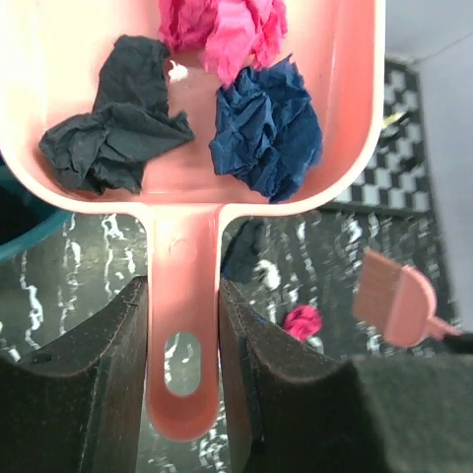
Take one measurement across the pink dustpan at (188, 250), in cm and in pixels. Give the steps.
True size ≈ 14.8 cm
Edge pixels: (188, 57), (188, 440)
Size in the image = 440 − 57 = 383 px
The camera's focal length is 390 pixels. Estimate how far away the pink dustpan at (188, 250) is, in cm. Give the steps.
Distance = focal length × true size / size in the image = 390 × 14.8 / 383 = 15.1 cm
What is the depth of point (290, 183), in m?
0.148
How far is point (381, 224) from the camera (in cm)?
73.6
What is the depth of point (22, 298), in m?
0.457
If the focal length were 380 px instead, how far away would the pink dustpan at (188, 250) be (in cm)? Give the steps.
Distance = focal length × true size / size in the image = 380 × 14.8 / 383 = 14.7 cm
